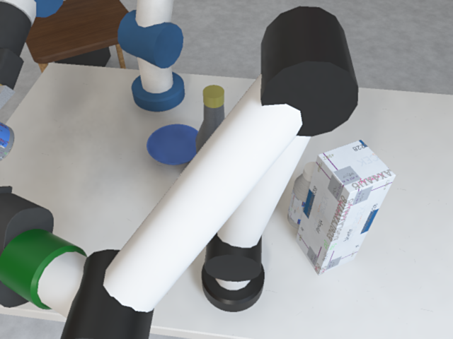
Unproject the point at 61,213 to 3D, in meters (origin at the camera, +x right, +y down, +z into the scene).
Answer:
(-0.287, 0.077, 0.699)

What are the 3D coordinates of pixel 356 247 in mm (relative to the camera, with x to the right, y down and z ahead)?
(197, 118, 609)

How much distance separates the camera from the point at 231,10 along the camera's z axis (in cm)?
268.7

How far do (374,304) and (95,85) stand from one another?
741 mm

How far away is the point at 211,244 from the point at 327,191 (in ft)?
0.531

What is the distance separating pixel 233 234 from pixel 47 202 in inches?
16.14

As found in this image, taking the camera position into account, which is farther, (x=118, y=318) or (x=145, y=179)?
(x=145, y=179)

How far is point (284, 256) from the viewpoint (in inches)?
25.48

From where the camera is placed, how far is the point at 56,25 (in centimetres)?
165.6

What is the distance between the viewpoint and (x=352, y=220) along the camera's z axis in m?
0.528

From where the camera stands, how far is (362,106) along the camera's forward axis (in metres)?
0.895

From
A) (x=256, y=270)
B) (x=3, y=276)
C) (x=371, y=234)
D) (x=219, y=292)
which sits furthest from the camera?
(x=371, y=234)

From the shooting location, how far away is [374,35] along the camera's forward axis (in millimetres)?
2485

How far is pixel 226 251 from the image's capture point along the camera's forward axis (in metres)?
0.477

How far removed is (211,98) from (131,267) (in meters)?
0.288

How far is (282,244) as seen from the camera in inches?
26.06

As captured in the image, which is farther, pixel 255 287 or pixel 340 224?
pixel 255 287
